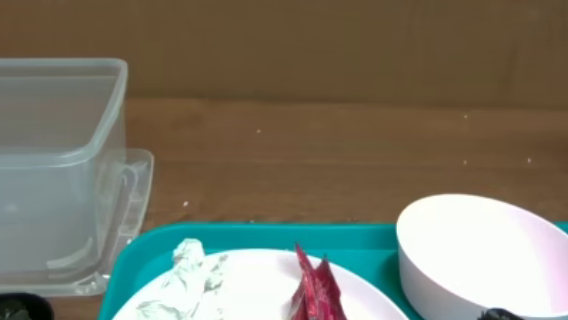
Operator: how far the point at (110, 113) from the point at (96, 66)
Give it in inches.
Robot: 4.2 in
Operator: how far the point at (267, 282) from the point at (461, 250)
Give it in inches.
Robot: 5.9 in
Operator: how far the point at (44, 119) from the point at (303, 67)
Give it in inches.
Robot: 12.4 in
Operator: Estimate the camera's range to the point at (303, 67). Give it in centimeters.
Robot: 59.6 cm
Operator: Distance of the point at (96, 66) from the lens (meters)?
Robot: 0.395 m
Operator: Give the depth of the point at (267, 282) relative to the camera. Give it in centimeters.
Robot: 31.6 cm
